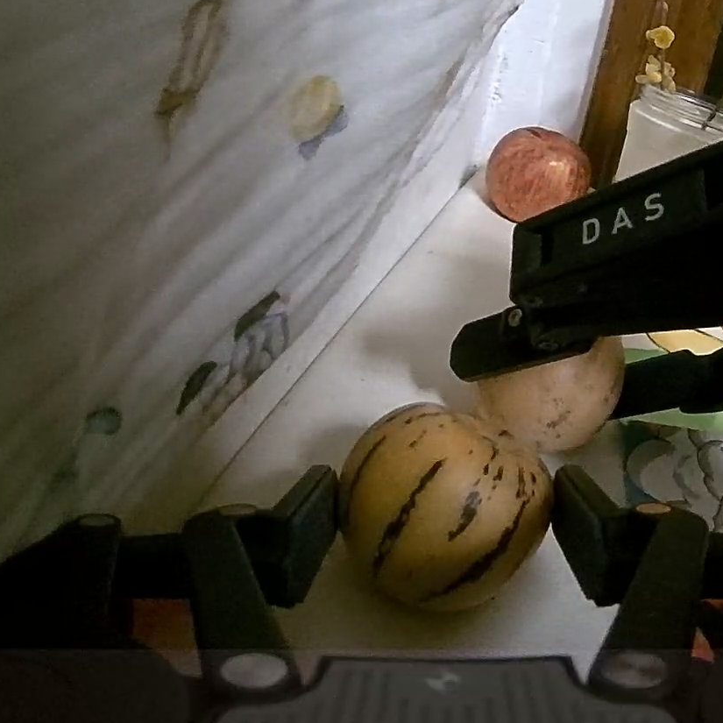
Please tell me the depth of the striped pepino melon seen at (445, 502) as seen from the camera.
Approximately 12.6 centimetres

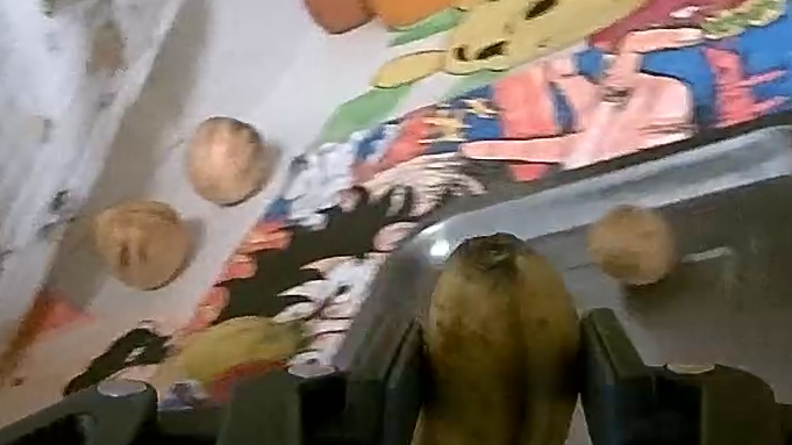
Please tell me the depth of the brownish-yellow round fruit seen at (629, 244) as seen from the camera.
Approximately 28.5 centimetres

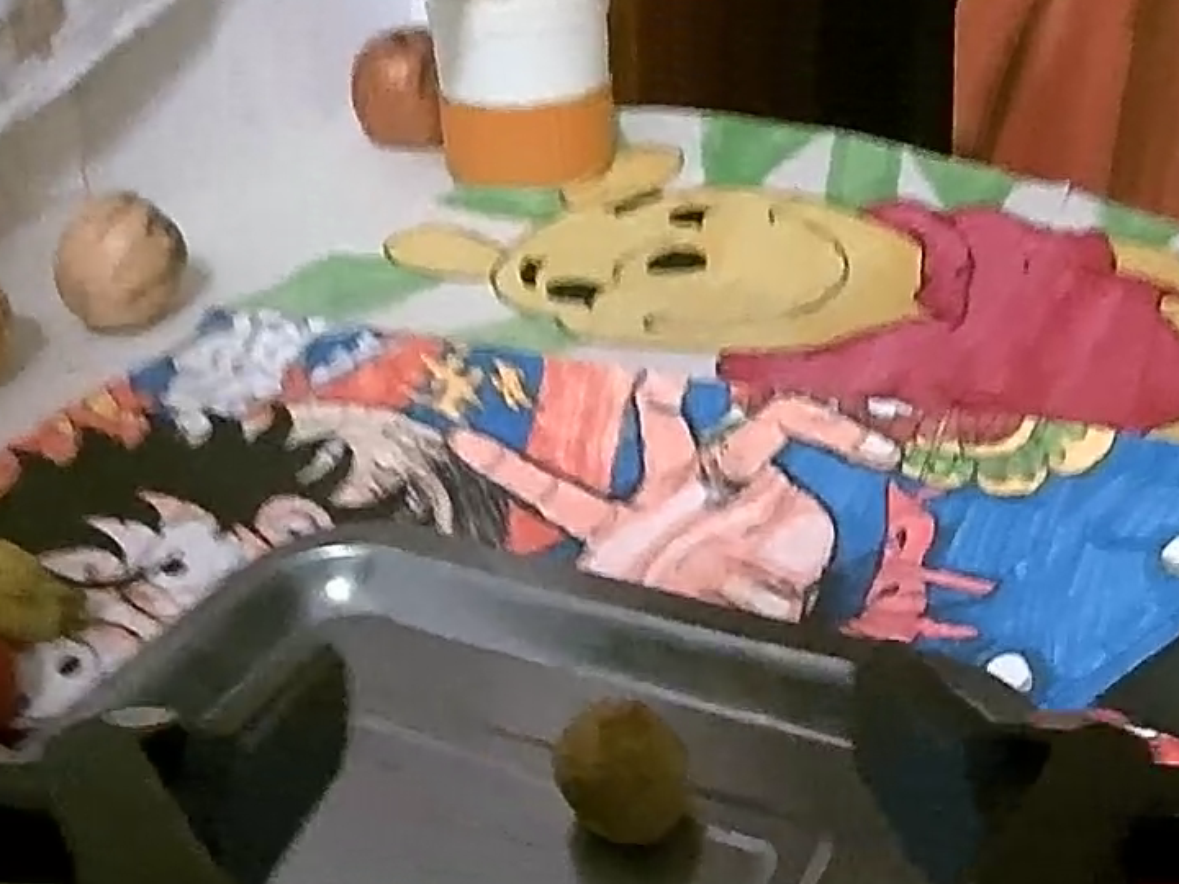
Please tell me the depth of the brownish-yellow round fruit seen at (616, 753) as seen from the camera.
Approximately 22.3 centimetres

